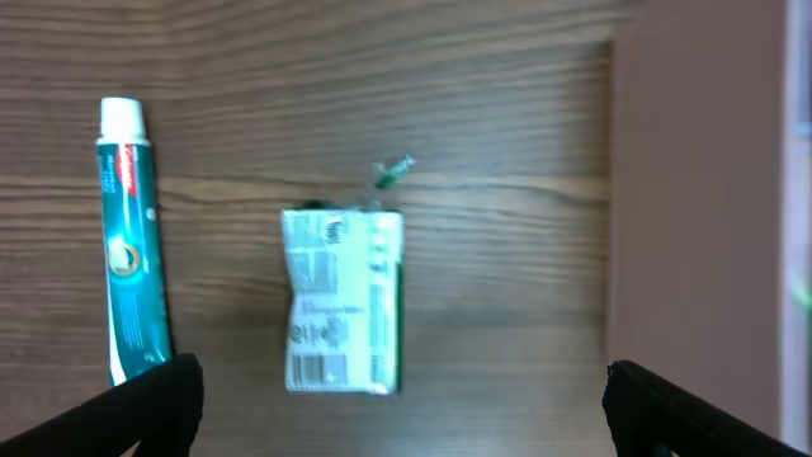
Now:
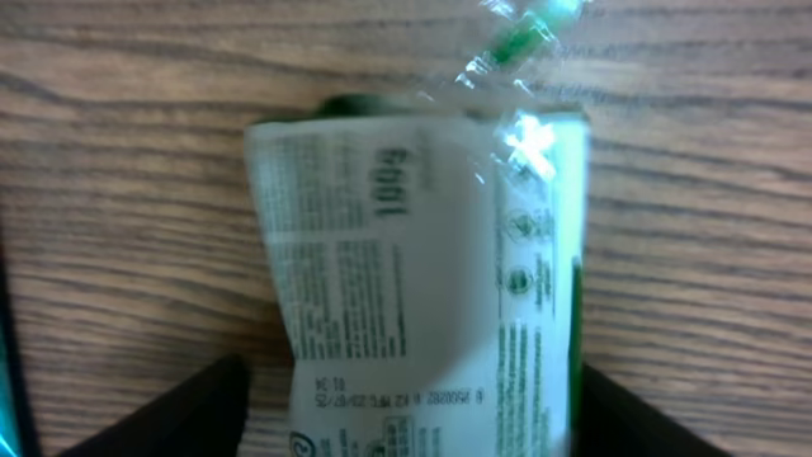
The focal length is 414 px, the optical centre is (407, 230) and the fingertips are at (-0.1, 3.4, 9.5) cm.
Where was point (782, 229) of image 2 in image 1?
[505, 235]
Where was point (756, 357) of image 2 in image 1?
[502, 290]
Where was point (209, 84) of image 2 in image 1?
[262, 191]
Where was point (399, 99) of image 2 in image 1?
[338, 202]
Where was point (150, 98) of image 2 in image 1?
[236, 198]
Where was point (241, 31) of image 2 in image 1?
[277, 169]
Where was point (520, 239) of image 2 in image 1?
[377, 253]
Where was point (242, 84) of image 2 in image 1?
[277, 190]
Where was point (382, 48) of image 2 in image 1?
[337, 174]
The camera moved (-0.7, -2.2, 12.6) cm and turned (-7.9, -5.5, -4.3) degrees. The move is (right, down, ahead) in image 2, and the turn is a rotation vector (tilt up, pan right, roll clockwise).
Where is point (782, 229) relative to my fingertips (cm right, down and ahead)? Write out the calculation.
Match in image 1: (505, 235)
Lens distortion: small
Without the rotation = (505, 235) rotated by (7.9, 5.5, 4.3) degrees = (550, 186)
Disparity in x = 550 - 782 = -232 px
Pixels from centre = 550 - 407 = 143 px
Depth = (focal length × move right - pixels from centre × move ahead) / disparity = (414 × (-0.7) - 143 × 12.6) / (-232) = (-289.8 - 1801.8) / (-232) = -2091.6 / (-232) = 9.0 cm
Right of the camera = (x - centre x) × depth / focal length = (782 - 407) × 9.0 / 414 = 8.2 cm
Down from the camera = (y - centre y) × depth / focal length = (229 - 230) × 9.0 / 414 = 0.0 cm
From the fingertips = (right, down, depth) - fingertips = (8.2, 0.0, 9.0) - (-0.1, 3.4, 9.5) = (8.3, -3.4, -0.5) cm
Between the fingers? no
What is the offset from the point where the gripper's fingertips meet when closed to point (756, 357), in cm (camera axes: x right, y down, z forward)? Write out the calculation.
Match in image 1: (502, 290)
Lens distortion: small
Without the rotation = (502, 290) rotated by (7.9, 5.5, 4.3) degrees = (541, 242)
Disparity in x = 541 - 756 = -215 px
Pixels from centre = 541 - 407 = 134 px
Depth = (focal length × move right - pixels from centre × move ahead) / disparity = (414 × (-0.7) - 134 × 12.6) / (-215) = (-289.8 - 1688.4) / (-215) = -1978.2 / (-215) = 9.2 cm
Right of the camera ≈ 7.9 cm
Down from the camera ≈ 2.9 cm
From the fingertips = (right, down, depth) - fingertips = (7.9, 2.9, 9.2) - (-0.1, 3.4, 9.5) = (8.0, -0.5, -0.3) cm
Between the fingers? no
